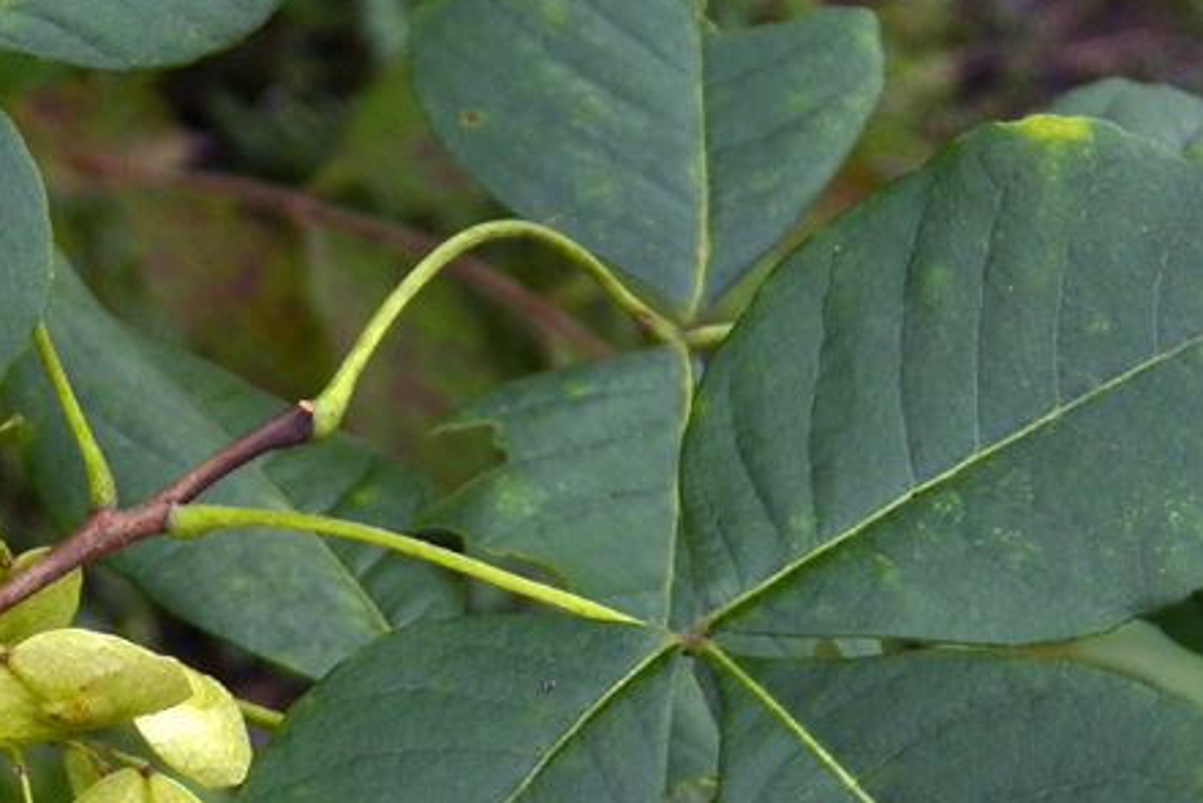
How long is the slender green stem at 393,543 please?
A: 4.3 cm
B: 20.1 cm
C: 7.2 cm
D: 12.0 cm
=> A
How much distance lies between the green leaflet at 1049,390 and the slender green stem at 393,543, point to point?
A: 2.9 cm
B: 4.1 cm
C: 5.9 cm
=> C
